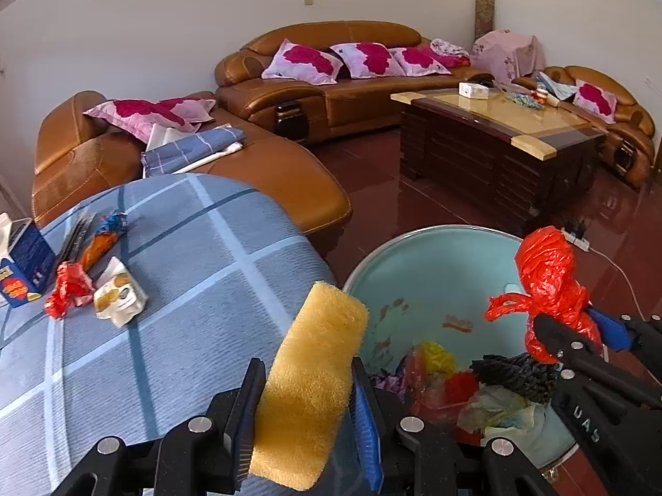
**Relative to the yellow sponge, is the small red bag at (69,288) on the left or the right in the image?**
left

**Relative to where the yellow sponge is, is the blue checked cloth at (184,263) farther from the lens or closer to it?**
farther

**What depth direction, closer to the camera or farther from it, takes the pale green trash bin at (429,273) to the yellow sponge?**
closer

